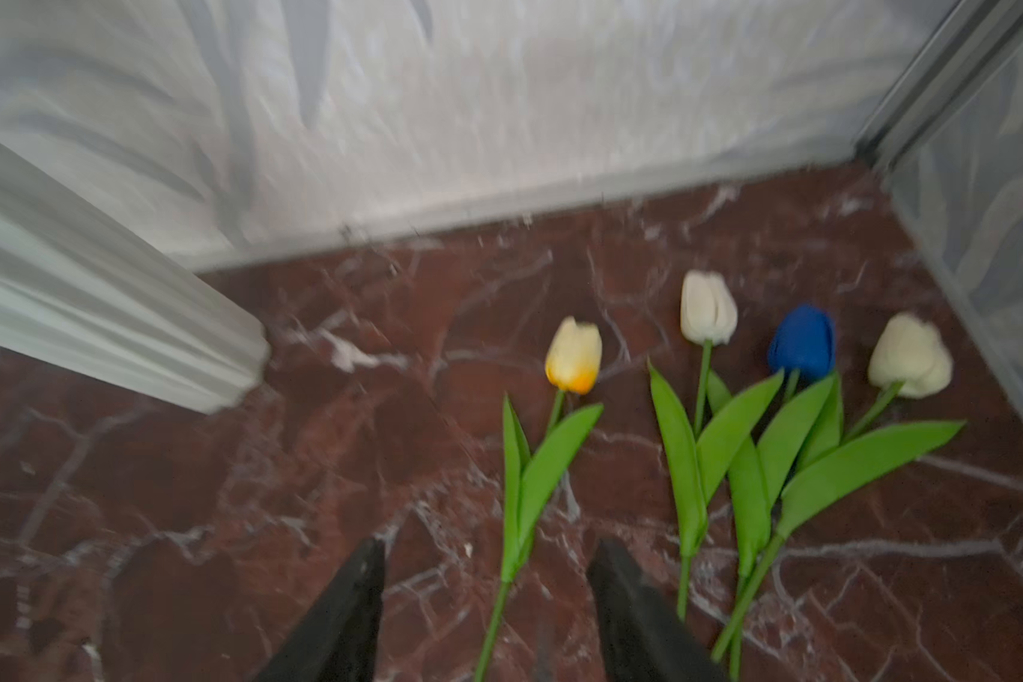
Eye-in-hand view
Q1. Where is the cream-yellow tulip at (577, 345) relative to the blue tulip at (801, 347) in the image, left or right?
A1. Left

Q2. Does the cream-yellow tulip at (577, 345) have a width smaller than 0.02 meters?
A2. No

